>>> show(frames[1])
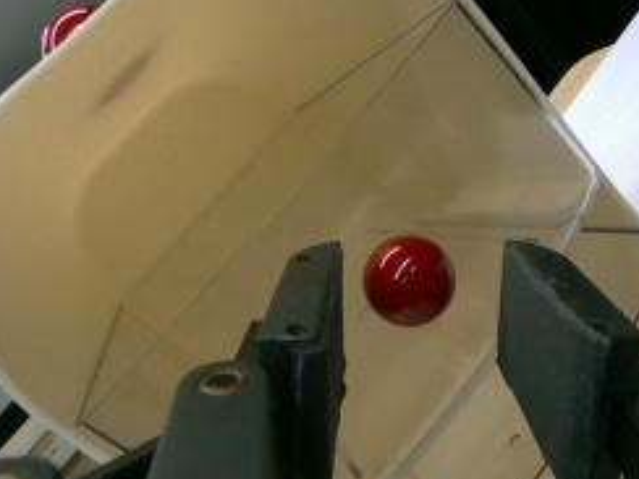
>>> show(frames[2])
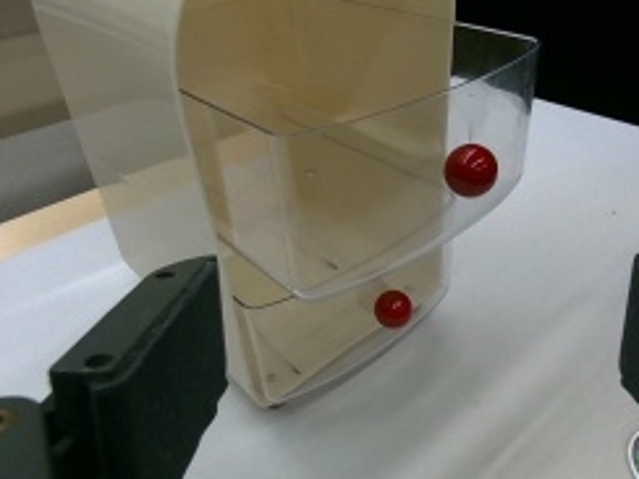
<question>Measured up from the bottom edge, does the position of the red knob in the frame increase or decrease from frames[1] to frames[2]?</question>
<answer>Increase</answer>
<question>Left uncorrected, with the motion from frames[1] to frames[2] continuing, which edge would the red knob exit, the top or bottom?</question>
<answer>Top</answer>
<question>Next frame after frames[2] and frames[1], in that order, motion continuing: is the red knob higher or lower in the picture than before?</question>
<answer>Lower</answer>
